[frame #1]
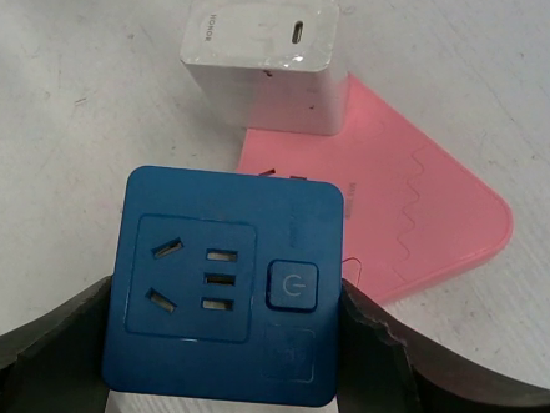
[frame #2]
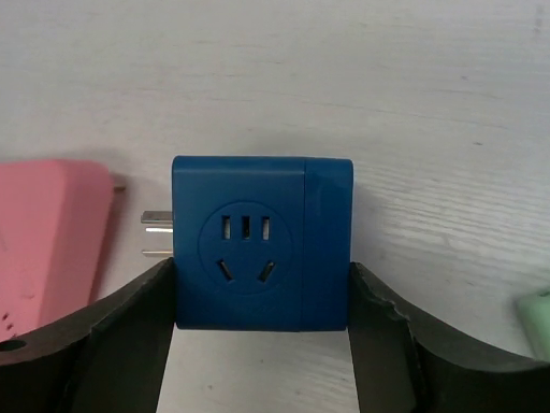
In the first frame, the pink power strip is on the right.
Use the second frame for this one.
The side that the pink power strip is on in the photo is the left.
